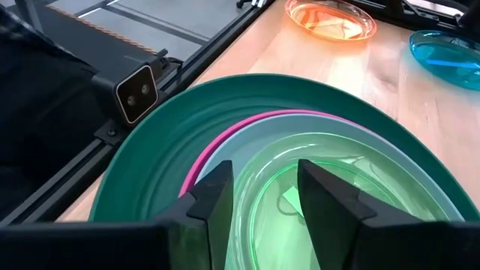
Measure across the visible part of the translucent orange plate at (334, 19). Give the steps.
Actual span ≈ 14.3 cm
Edge pixels: (293, 20), (373, 20)
Apparent span = 373 − 293 = 80 px
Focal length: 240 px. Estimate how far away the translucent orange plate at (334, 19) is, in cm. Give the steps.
Distance = focal length × actual span ÷ apparent span = 240 × 14.3 ÷ 80 = 42.9 cm
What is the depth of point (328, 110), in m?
0.23
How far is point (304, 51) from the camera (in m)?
0.36
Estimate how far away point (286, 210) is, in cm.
17.0
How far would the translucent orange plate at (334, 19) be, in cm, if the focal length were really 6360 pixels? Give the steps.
Distance = focal length × actual span ÷ apparent span = 6360 × 14.3 ÷ 80 = 1136.8 cm
